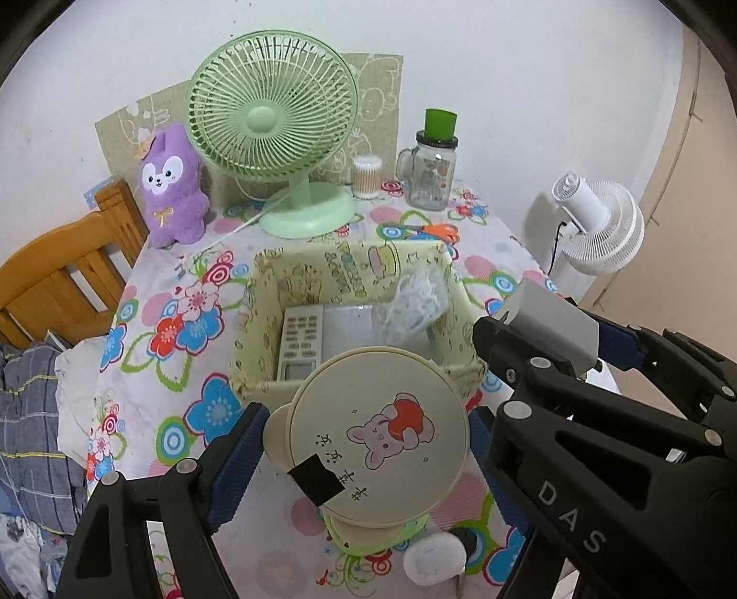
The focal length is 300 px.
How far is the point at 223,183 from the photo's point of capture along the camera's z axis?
1.678ft

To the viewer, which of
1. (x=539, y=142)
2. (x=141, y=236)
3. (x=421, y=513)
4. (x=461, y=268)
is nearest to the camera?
(x=421, y=513)

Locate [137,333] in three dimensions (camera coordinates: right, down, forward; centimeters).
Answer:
(-33.8, 4.0, 33.1)

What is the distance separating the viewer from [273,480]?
226mm

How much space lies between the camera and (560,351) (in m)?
0.102

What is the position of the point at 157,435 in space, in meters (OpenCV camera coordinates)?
(-0.238, 0.145, 0.241)

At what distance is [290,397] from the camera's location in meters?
0.192

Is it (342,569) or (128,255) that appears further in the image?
(128,255)

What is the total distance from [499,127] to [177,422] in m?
0.813

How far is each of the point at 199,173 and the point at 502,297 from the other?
0.537 metres

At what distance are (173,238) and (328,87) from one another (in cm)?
38.3

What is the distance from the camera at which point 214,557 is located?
0.124ft

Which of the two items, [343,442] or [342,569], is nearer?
[343,442]

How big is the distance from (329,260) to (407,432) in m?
0.223

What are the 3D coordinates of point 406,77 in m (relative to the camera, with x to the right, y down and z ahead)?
(0.072, -0.433, 0.448)

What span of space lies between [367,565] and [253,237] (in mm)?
485

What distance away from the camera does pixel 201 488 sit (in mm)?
58

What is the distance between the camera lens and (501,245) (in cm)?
46.9

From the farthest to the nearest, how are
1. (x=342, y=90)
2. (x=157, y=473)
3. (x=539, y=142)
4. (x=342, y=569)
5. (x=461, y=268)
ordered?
(x=539, y=142) > (x=461, y=268) > (x=342, y=90) > (x=157, y=473) > (x=342, y=569)

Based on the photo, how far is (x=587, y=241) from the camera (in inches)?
24.11

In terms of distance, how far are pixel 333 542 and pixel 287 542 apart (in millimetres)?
42

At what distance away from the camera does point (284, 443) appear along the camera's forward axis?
98 millimetres

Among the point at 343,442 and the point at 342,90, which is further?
the point at 342,90
